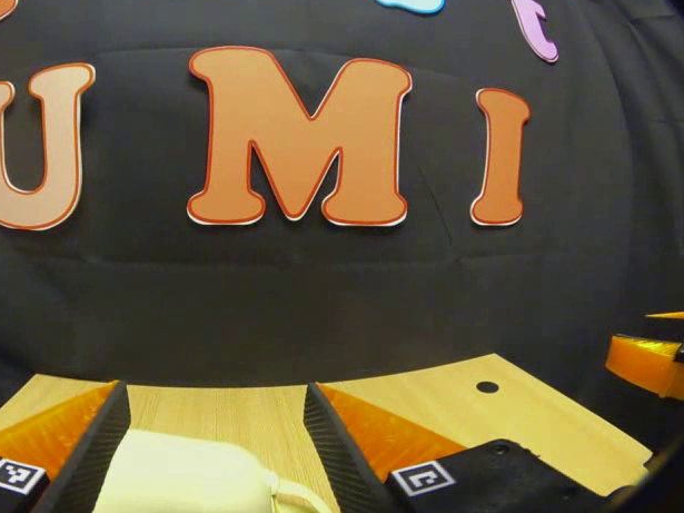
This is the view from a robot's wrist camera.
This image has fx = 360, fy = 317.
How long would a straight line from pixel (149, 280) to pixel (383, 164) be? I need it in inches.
Around 16.9 in.
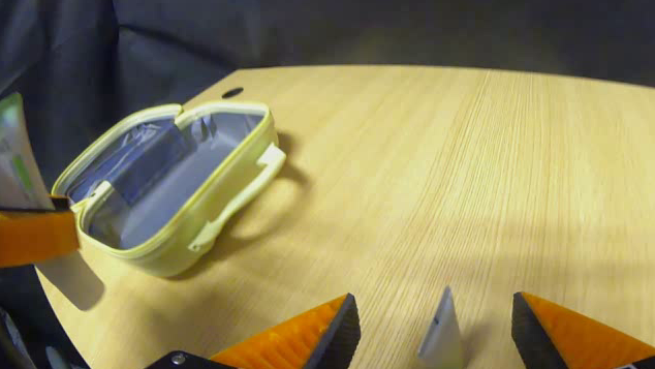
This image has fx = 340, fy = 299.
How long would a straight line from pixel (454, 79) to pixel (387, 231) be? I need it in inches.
Around 14.3 in.
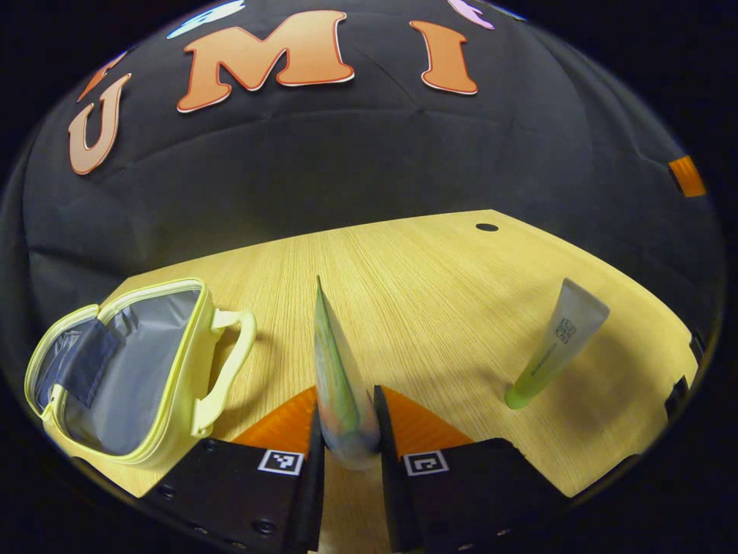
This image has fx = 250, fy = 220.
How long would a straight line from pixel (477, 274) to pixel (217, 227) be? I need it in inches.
Around 22.4 in.
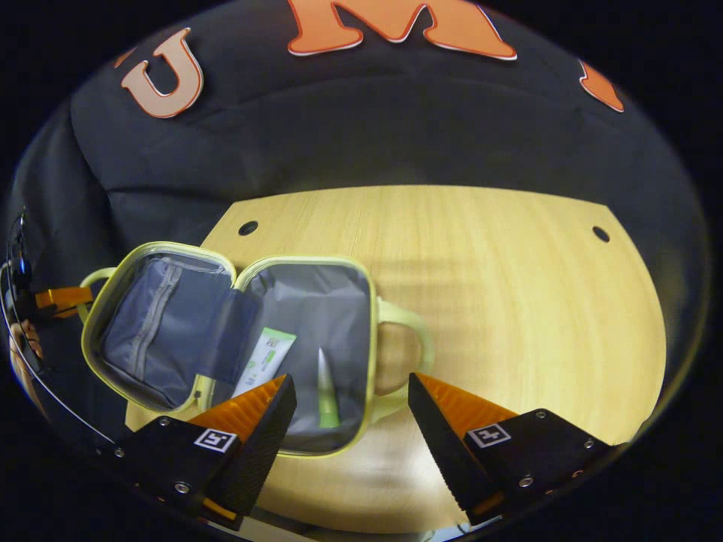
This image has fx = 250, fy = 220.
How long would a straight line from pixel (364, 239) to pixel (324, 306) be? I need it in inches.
Around 6.9 in.
